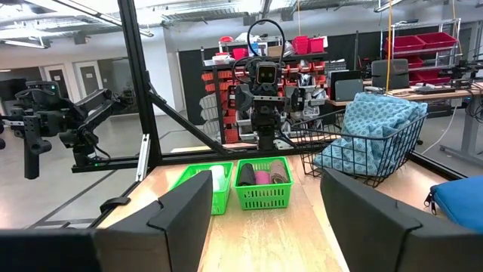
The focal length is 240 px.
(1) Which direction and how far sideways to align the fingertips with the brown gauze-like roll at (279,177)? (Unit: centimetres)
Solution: I'd say 5.8 cm to the right.
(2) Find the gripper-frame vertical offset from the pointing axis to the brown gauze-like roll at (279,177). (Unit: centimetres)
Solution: The gripper should go 17.9 cm down.
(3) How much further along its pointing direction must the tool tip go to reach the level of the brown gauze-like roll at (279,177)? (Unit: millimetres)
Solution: The brown gauze-like roll at (279,177): 309 mm.
